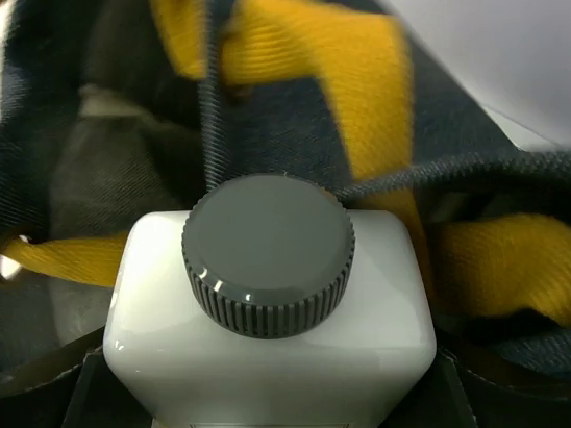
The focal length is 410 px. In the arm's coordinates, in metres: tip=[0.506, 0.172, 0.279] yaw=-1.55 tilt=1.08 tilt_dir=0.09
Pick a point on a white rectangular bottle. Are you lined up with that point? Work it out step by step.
White rectangular bottle: pixel (270, 322)
Spot straight below the gripper: (269, 305)
Gap right in the image ~ 0.011 m
Gap up in the image ~ -0.008 m
Image right, in the arm's axes = (cos(yaw), sin(yaw)) = (cos(-1.55), sin(-1.55)) = (0.021, -1.000)
Image up, in the arm's axes = (-sin(yaw), cos(yaw)) = (1.000, 0.021)
Move = gap right * image right + gap up * image up = 0.011 * (0.021, -1.000) + (-0.008) * (1.000, 0.021) = (-0.008, -0.011) m
Goal = tip + move = (0.506, 0.172) + (-0.008, -0.011) = (0.498, 0.161) m
Distance to move = sqrt((-0.008)**2 + (-0.011)**2) = 0.014 m
Lined up (within 0.02 m)? 0.014 < 0.02, so yes
